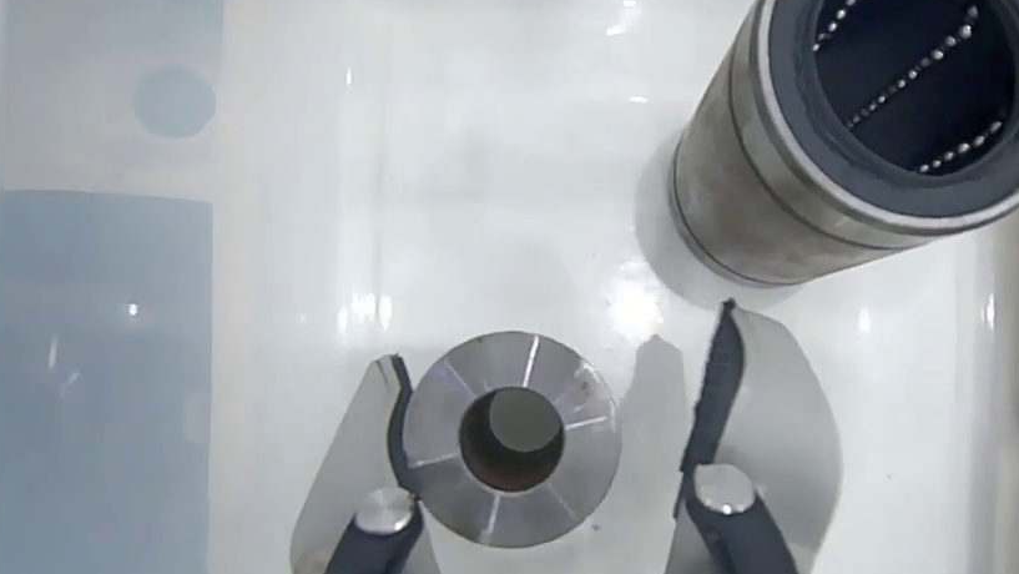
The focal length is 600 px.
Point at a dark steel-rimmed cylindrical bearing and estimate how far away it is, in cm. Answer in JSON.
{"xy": [511, 431], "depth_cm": 10.9}
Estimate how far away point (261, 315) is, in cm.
15.2
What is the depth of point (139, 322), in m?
0.152
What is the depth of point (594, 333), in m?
0.154
